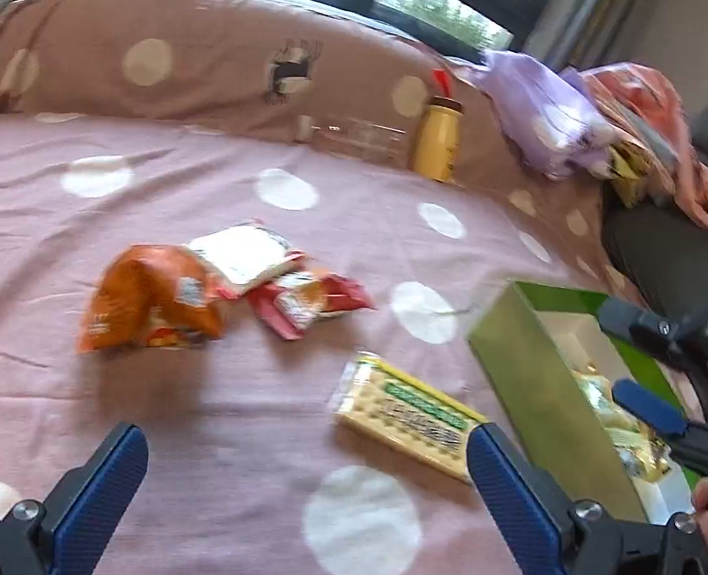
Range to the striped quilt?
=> can't see any striped quilt
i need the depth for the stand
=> stand not visible
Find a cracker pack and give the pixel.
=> [408, 415]
